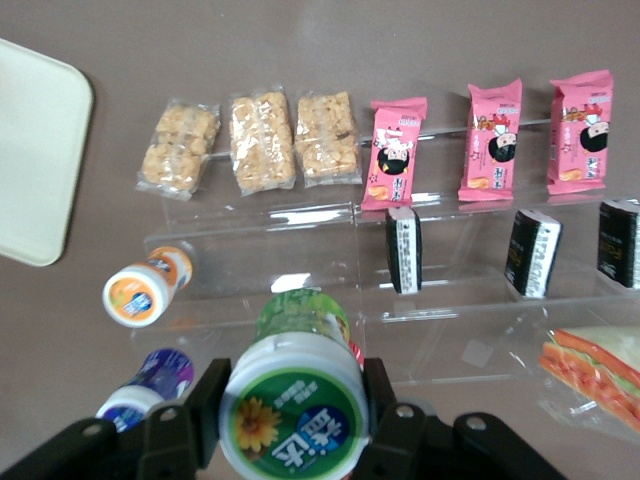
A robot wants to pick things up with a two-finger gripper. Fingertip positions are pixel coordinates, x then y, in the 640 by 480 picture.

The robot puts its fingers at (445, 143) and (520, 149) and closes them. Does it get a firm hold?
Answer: Yes

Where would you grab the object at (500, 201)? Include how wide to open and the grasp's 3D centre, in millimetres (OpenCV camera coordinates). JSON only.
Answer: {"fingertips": [[445, 151], [518, 161]], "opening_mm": 83, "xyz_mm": [177, -95, 432]}

